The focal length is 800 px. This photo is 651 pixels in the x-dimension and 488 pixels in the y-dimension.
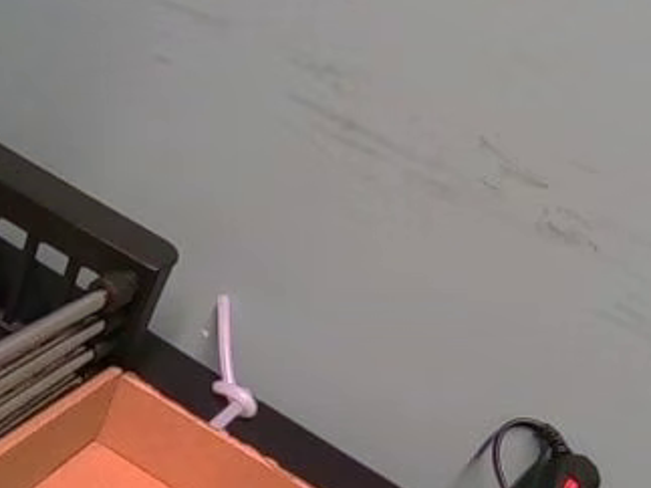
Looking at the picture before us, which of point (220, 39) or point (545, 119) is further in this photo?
point (220, 39)

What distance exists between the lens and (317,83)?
40.8 centimetres

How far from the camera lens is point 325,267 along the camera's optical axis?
0.43 meters

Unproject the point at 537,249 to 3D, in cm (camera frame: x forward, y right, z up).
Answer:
(38.8, 10.3, -0.3)

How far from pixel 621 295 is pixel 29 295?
282 mm

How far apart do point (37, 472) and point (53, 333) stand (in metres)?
0.06

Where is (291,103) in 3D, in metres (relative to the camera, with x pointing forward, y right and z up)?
(0.415, -0.017, 0.070)

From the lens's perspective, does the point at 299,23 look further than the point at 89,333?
Yes

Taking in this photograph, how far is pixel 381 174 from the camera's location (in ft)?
1.33

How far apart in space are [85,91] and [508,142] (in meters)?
0.23

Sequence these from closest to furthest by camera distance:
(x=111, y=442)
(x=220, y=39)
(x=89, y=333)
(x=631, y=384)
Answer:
(x=89, y=333) → (x=111, y=442) → (x=631, y=384) → (x=220, y=39)

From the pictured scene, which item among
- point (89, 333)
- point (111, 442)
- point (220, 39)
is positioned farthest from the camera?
point (220, 39)

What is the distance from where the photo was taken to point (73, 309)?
1.000 feet

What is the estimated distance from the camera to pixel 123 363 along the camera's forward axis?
35.5 centimetres

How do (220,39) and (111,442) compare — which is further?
(220,39)

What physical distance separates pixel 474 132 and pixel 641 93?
0.249 feet

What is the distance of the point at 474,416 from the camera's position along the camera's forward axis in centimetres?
41.4

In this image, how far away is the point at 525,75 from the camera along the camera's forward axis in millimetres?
376

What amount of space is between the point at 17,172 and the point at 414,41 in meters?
0.19

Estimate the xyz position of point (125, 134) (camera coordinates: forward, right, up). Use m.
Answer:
(0.451, -0.110, 0.059)

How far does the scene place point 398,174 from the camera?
403mm

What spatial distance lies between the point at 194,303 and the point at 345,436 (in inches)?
4.54

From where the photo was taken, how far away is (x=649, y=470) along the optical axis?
39.0cm
